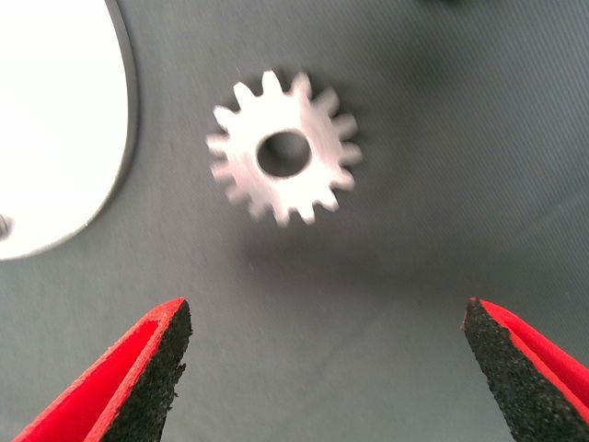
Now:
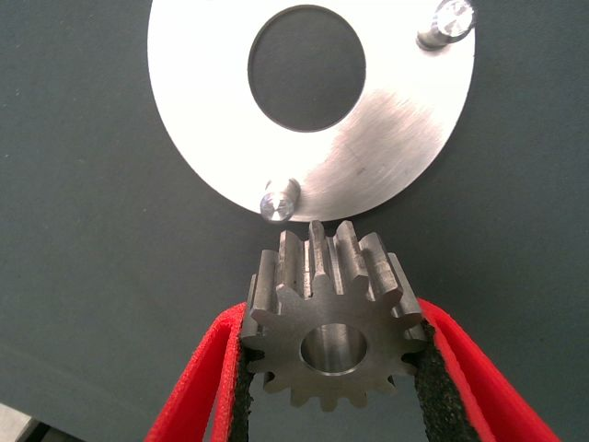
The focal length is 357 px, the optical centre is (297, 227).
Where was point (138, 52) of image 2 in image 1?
out of view
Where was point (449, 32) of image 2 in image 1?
out of view
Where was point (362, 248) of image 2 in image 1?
on the gripper
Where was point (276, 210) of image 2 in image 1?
out of view
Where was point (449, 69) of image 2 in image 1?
out of view
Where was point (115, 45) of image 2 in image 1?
out of view
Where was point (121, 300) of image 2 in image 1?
out of view
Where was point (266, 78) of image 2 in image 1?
out of view
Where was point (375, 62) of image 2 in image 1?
out of view
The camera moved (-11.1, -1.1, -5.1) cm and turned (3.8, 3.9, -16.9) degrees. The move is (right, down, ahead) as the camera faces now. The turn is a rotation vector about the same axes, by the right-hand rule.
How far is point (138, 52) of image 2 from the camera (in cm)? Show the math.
Same point in image 1: out of view, so can't triangulate
Depth by eye ≈ 15.5 cm
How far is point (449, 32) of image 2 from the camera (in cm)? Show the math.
Same point in image 1: out of view, so can't triangulate
Depth by eye ≈ 11.8 cm
